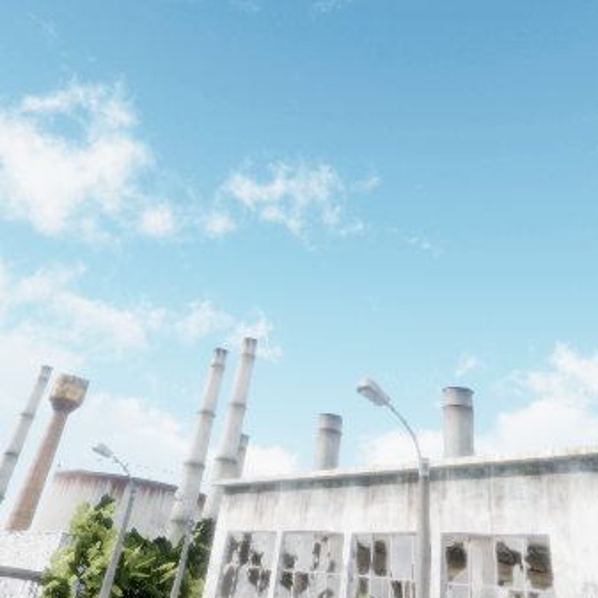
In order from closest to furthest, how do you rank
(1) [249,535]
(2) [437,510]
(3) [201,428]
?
(2) [437,510] < (1) [249,535] < (3) [201,428]

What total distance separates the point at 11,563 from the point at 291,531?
37390 millimetres

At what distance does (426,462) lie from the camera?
1546 cm

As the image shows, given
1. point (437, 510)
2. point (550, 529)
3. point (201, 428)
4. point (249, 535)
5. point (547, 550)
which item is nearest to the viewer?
point (550, 529)

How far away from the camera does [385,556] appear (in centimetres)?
3555

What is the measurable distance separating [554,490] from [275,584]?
41.3 ft

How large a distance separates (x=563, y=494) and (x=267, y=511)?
45.1 ft

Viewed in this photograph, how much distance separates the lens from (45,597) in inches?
1536

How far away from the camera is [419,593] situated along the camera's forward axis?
14.3 metres

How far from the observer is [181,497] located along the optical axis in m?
37.1

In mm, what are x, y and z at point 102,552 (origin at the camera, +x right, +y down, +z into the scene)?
(-12880, 16121, 41408)

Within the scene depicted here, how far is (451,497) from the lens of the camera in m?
19.8

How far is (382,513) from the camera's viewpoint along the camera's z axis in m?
21.9

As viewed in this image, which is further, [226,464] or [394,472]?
[226,464]

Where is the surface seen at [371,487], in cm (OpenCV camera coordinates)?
(275, 673, 2269)

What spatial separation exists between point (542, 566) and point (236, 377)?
46.0m

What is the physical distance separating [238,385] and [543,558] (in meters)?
43.6

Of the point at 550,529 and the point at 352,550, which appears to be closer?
the point at 550,529

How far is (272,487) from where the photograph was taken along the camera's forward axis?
89.6 feet

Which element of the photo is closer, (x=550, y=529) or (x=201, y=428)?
(x=550, y=529)

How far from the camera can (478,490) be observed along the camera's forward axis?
62.8ft

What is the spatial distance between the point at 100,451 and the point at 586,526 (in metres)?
19.8

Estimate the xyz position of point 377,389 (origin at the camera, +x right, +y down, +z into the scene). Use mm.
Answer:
(1981, 2127, 14827)
